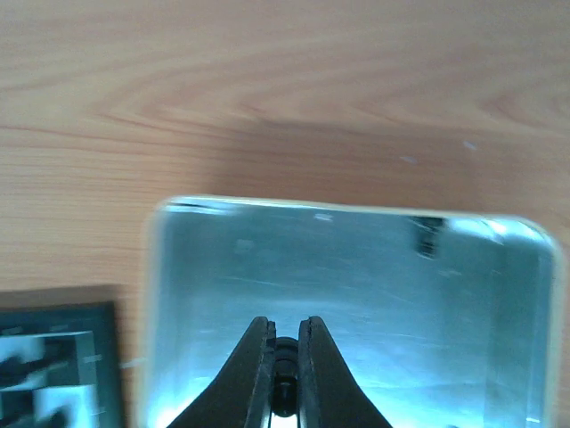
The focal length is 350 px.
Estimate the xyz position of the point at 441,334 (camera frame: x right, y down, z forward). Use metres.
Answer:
(0.091, 0.071, 0.200)

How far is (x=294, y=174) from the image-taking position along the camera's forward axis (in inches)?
8.41

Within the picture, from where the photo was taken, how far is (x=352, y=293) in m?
0.206

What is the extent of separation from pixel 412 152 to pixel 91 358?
9.05 inches

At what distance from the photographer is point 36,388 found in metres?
0.213

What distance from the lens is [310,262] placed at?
0.686ft

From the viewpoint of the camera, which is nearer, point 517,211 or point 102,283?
point 517,211

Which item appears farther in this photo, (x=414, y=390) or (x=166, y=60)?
(x=166, y=60)

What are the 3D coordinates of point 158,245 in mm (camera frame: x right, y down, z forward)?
(-80, 21, 222)

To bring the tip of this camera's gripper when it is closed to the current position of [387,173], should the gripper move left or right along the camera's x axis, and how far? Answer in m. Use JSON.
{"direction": "right", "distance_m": 0.060}

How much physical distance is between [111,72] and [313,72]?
132mm

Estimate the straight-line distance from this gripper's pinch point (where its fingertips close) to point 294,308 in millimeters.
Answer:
117

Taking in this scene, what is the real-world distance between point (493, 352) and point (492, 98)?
146mm

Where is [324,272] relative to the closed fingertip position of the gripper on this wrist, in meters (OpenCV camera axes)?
(0.022, 0.003, 0.113)

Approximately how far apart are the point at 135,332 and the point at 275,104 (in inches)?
6.69

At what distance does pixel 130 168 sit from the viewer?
22.5cm

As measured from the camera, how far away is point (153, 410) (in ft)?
0.728

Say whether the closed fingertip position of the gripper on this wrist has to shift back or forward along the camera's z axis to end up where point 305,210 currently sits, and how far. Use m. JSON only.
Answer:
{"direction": "forward", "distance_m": 0.114}

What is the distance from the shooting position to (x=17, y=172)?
0.768ft

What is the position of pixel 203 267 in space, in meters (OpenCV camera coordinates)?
(-0.051, 0.035, 0.218)

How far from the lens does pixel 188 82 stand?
0.726 ft

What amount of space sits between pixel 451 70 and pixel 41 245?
0.284 metres

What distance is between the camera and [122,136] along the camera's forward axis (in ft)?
0.741

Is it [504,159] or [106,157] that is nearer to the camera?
[504,159]

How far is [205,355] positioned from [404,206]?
0.153 m
